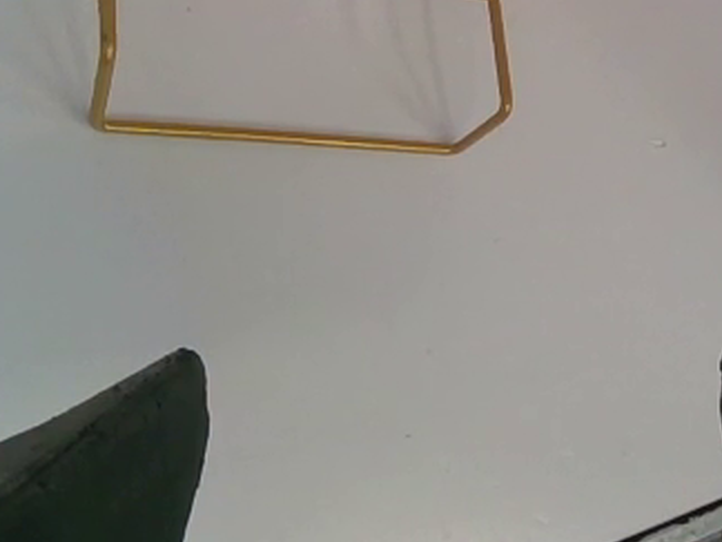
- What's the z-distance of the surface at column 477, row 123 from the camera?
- about 38.8 cm
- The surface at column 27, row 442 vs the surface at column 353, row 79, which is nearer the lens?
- the surface at column 27, row 442
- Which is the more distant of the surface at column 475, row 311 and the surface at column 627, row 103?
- the surface at column 627, row 103
